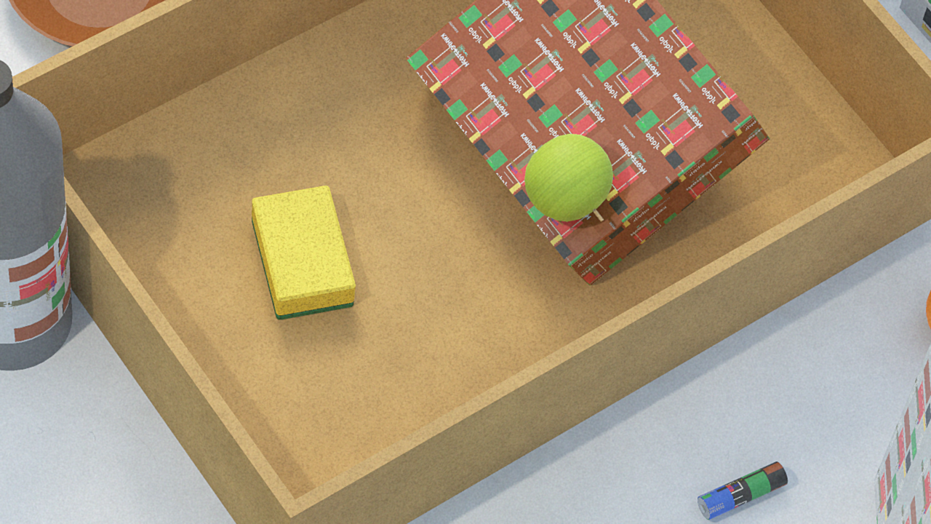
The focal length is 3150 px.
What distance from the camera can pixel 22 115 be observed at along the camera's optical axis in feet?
6.725

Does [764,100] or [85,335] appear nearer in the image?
[85,335]

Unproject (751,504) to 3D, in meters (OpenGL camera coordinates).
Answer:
(0.205, -0.174, -2.256)

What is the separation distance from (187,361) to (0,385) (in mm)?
185

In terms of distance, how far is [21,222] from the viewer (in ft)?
6.884

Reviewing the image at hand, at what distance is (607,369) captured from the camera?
222.8cm

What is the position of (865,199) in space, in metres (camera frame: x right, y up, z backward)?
(0.288, 0.045, -2.273)

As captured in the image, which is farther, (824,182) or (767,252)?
(824,182)

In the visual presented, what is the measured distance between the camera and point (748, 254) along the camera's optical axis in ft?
7.290

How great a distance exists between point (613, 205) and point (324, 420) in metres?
0.260

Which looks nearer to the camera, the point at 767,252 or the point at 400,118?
the point at 767,252

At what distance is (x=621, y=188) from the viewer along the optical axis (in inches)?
89.95

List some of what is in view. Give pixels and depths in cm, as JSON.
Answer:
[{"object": "sponge", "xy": [302, 252], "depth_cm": 229.6}]

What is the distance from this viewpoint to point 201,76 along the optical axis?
7.843 ft

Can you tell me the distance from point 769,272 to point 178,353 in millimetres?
437

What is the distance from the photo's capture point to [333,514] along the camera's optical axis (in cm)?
213.1

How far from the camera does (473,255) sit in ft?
7.681

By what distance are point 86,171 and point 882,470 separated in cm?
62.8
